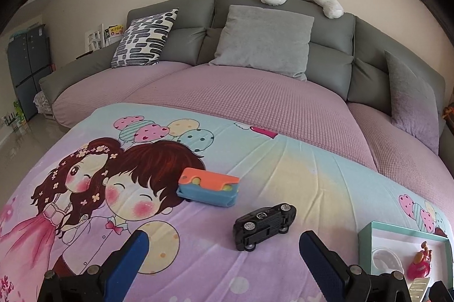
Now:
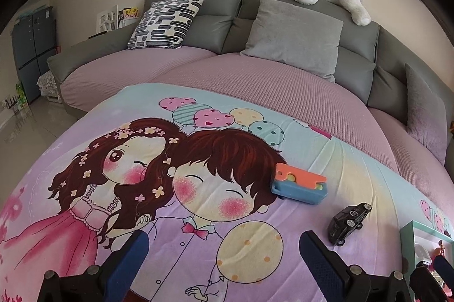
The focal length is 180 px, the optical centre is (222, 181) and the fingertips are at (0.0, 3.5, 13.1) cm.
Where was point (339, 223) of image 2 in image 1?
[236, 226]
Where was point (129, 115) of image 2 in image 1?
[89, 136]
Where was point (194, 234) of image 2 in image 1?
[113, 229]
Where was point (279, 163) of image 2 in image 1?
[188, 168]
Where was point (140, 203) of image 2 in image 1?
[83, 206]
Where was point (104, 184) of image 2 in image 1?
[65, 193]
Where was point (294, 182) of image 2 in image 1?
[198, 185]
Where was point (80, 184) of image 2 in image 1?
[51, 193]
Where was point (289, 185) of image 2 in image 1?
[191, 188]
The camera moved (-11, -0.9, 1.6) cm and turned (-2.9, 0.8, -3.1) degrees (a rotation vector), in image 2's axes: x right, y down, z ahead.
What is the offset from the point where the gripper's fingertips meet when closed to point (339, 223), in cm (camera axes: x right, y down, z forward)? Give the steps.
Same point in image 1: (236, 226)
Lens distortion: too large to triangulate
Depth by eye ≈ 15.1 cm
Right of the camera ≈ 11.9 cm
Down from the camera ≈ 4.3 cm
From the fingertips = (right, down, depth) − fingertips = (11.9, 4.3, 15.1) − (0.0, 3.5, 13.1) = (11.9, 0.8, 2.0) cm
Is that point where the fingertips would close? no
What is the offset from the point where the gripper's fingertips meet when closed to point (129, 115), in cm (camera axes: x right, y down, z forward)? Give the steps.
Same point in image 1: (89, 136)
Lens distortion: too large to triangulate
Depth by eye ≈ 25.8 cm
Right of the camera ≈ -15.8 cm
Down from the camera ≈ -11.2 cm
From the fingertips = (right, down, depth) − fingertips = (-15.8, -11.2, 25.8) − (0.0, 3.5, 13.1) = (-15.8, -14.7, 12.7) cm
Is that point where the fingertips would close? no
